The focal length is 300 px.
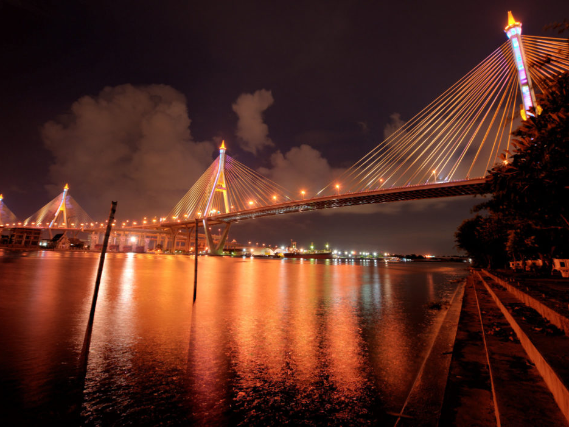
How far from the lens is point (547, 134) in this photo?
19.5 ft

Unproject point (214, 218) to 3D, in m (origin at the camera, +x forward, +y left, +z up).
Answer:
(68.53, 16.31, -1.28)

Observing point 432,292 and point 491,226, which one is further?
point 491,226

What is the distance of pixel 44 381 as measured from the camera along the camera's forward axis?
13.7 feet

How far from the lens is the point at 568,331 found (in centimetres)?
448

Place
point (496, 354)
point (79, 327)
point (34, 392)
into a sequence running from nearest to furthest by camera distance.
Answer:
point (34, 392)
point (496, 354)
point (79, 327)

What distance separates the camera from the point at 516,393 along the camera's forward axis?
3.24 metres

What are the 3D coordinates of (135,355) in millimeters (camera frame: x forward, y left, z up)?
(5360, 2734, -2596)

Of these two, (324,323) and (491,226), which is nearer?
(324,323)

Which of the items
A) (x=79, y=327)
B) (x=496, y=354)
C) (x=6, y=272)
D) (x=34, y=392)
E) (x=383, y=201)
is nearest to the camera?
(x=34, y=392)

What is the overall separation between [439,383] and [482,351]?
1.90 m

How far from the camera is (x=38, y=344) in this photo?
18.8ft

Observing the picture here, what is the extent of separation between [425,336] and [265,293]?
27.8 feet

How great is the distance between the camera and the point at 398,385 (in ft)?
14.4

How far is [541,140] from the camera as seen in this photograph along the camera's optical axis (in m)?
6.17

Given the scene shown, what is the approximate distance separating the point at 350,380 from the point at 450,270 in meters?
59.5

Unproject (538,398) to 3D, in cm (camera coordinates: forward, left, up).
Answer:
(310, -258, -188)

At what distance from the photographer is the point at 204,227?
6666 centimetres

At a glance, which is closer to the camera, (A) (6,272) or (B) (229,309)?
(B) (229,309)

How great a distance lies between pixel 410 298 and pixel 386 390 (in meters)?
11.8

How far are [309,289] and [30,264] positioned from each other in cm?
2664

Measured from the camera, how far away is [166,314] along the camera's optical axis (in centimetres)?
898

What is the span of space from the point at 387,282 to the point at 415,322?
1542cm
